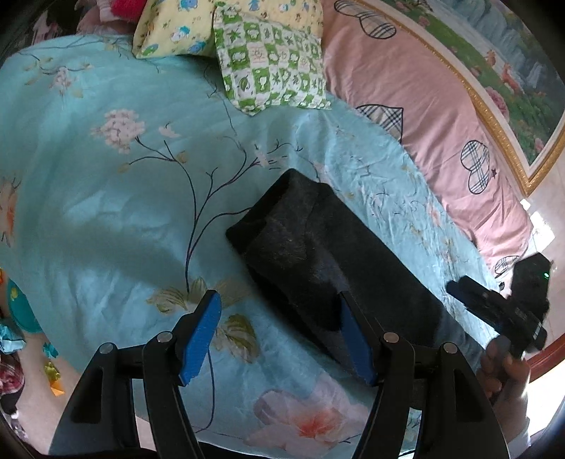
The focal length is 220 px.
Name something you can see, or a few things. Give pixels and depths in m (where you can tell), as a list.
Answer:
- turquoise floral bedsheet [123, 197]: 0.132 m
- green-and-white checked pillow [272, 67]: 0.302 m
- yellow cartoon-print pillow [176, 28]

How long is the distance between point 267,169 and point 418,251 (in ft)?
1.039

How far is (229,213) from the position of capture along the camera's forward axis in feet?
0.578

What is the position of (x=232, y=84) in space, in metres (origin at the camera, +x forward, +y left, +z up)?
(0.292, 0.074, 0.253)

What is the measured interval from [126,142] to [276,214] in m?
0.159

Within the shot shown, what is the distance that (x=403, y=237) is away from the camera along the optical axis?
33.8cm

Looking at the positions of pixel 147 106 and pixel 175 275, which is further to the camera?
pixel 147 106

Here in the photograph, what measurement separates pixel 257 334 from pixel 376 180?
0.396m

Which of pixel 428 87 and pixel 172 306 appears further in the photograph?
pixel 428 87

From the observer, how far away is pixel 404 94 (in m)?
0.460

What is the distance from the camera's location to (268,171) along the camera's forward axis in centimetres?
23.8

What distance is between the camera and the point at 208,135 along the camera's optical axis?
221mm

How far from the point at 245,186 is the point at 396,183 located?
1.419ft

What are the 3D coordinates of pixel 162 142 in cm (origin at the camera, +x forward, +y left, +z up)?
(17.8, 11.3, 9.4)

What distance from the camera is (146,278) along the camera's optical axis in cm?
11.7

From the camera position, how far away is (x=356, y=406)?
0.122 metres

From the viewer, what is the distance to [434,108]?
0.442 meters

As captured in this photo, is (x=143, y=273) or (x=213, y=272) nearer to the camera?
(x=143, y=273)
